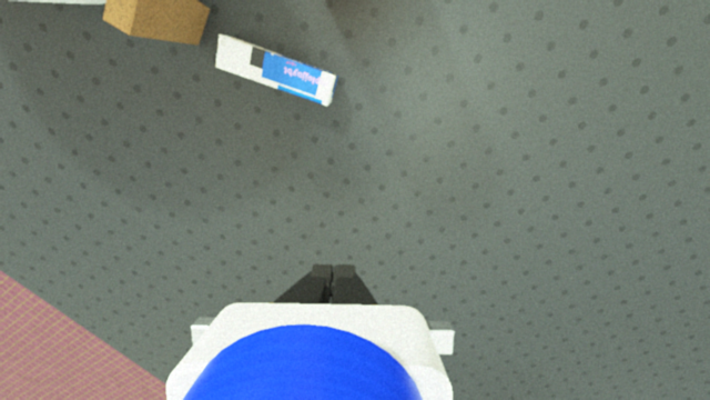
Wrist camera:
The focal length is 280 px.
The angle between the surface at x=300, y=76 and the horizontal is 0°.
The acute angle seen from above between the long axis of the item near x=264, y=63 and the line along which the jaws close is 17°.
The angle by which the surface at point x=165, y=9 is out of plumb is 0°.
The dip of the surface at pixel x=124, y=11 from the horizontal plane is 1°.
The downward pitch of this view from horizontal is 65°.
